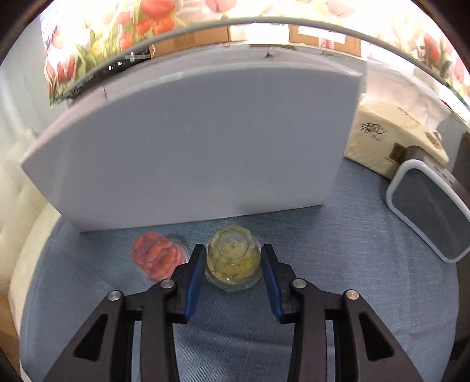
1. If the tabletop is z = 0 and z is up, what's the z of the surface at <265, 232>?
0 mm
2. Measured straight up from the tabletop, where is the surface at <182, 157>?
71 mm
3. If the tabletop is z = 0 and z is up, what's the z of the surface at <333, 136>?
76 mm
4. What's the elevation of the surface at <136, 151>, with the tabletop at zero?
82 mm
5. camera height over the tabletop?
133 mm
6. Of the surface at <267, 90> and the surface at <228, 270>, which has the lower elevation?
the surface at <228, 270>
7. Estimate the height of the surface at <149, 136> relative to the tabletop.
90 mm
